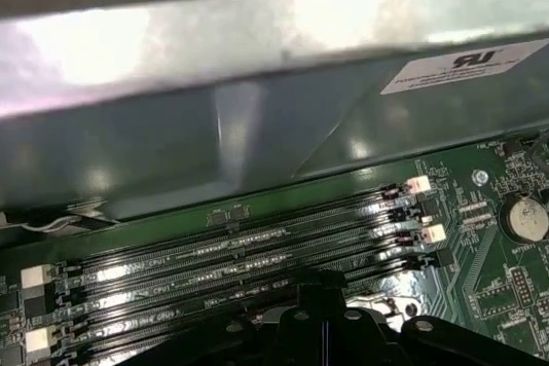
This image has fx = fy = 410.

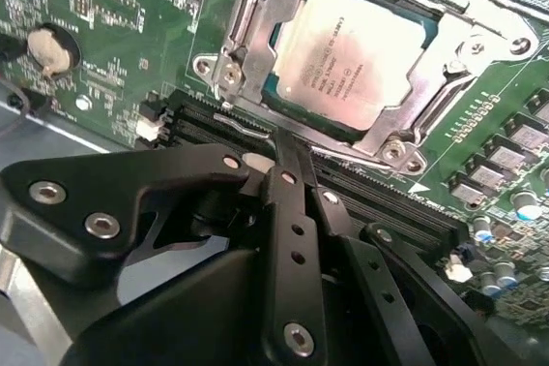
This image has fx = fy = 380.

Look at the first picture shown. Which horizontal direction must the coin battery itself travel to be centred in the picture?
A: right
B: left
B

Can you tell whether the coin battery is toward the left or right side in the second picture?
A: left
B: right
A

